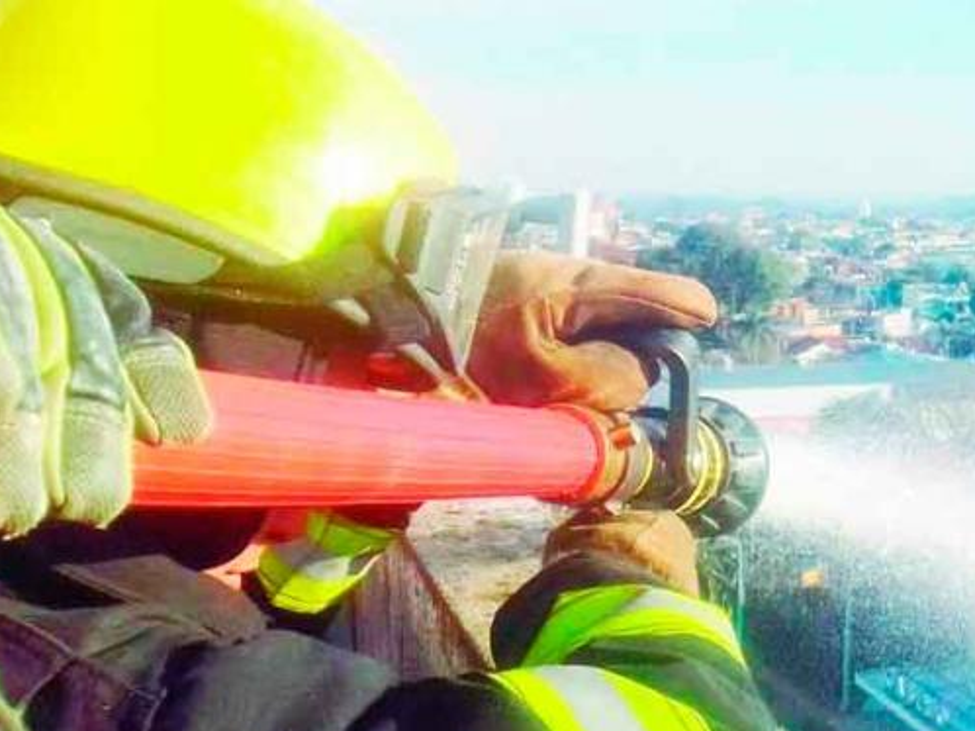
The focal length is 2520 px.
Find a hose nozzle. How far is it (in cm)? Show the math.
Location: (692, 447)
Edges: (649, 332), (723, 534)
Apparent size = sqrt((723 - 649)^2 + (534 - 332)^2) = 215 px
Physical size: about 14.6 cm
Depth = focal length * physical size / apparent size = 2520 * 14.6 / 215 = 171.1 cm
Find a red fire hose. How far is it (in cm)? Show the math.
Location: (367, 451)
Edges: (136, 451), (609, 451)
Apparent size = 609 - 136 = 473 px
Physical size: about 25.6 cm
Depth = focal length * physical size / apparent size = 2520 * 25.6 / 473 = 136.4 cm
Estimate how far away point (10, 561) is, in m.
1.295
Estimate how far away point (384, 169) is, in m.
1.519
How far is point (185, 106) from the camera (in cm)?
144.5
